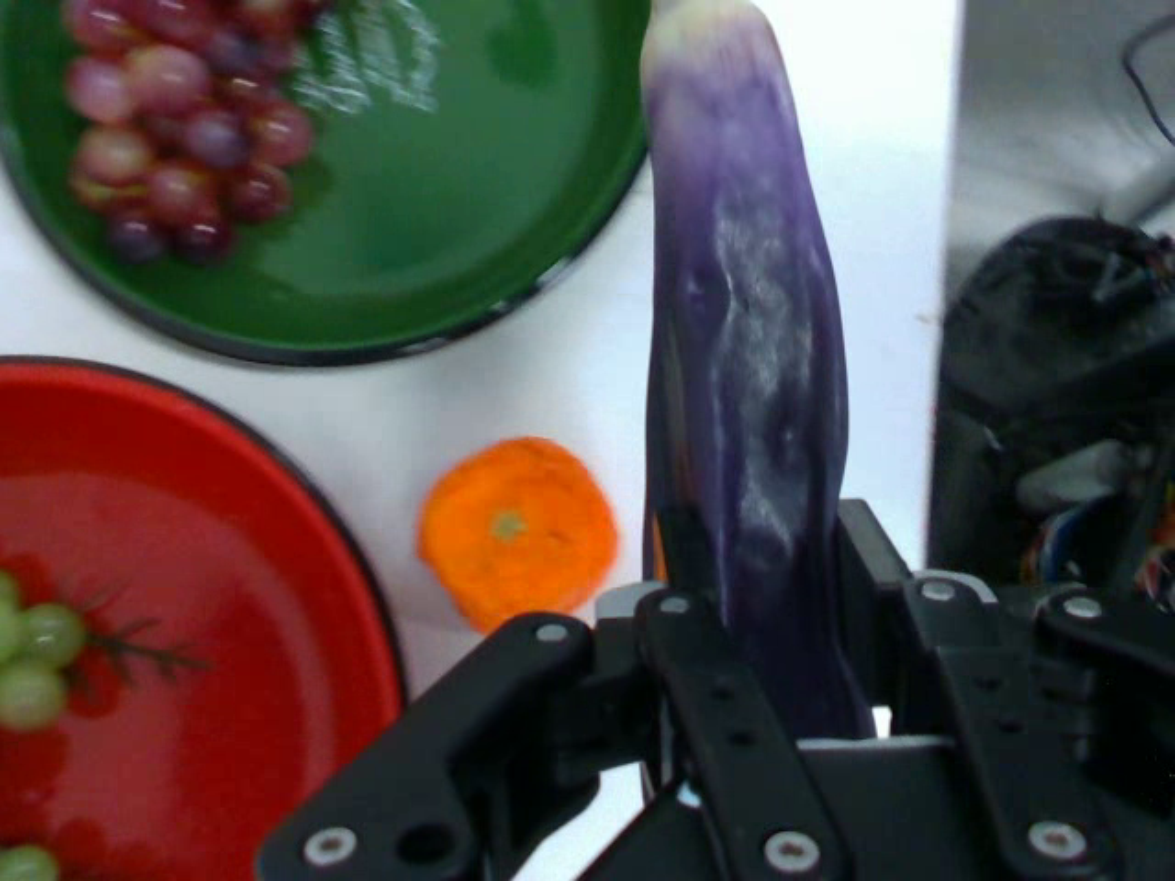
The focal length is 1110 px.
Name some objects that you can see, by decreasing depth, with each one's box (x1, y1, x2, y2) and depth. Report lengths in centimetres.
- green plate: [0, 0, 650, 365], 37.8 cm
- red plate: [0, 360, 404, 881], 35.7 cm
- red grape bunch: [62, 0, 330, 264], 33.6 cm
- green grape bunch: [0, 571, 88, 732], 32.8 cm
- orange pumpkin: [419, 437, 619, 633], 31.6 cm

